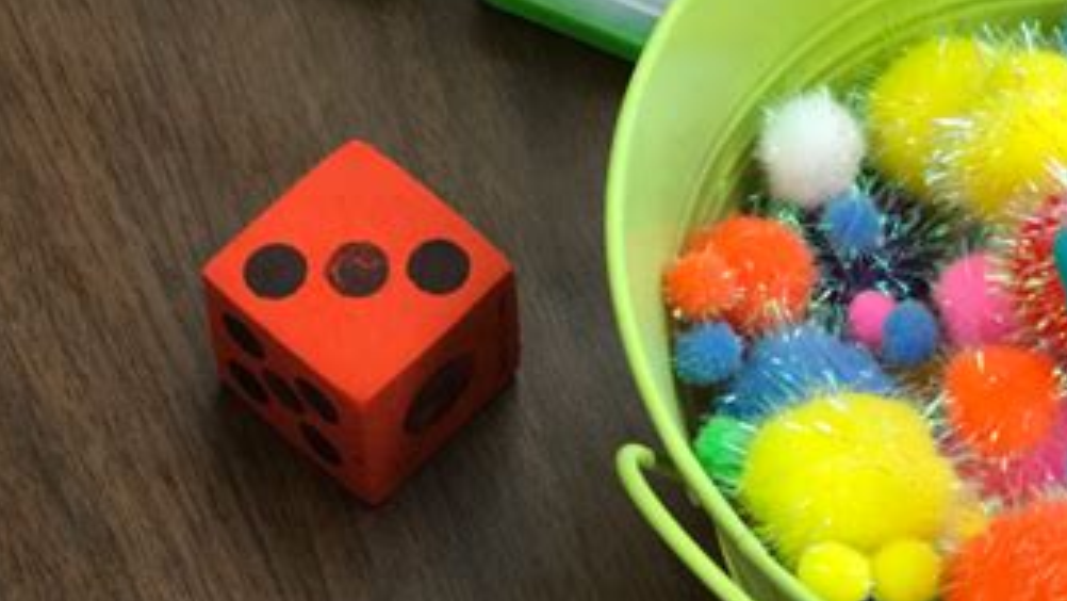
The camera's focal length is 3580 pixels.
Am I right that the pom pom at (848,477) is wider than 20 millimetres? Yes
